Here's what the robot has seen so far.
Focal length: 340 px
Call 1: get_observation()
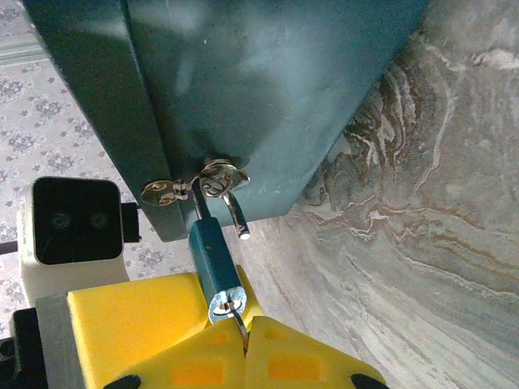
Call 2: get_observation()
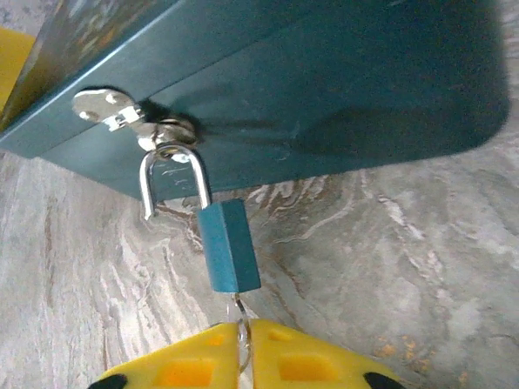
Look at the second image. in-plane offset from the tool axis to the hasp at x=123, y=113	3.4 cm to the left and 5.6 cm up.
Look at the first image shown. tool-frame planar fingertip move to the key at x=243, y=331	0.1 cm to the left and 0.9 cm up.
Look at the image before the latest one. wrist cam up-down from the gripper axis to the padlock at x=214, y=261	1.9 cm up.
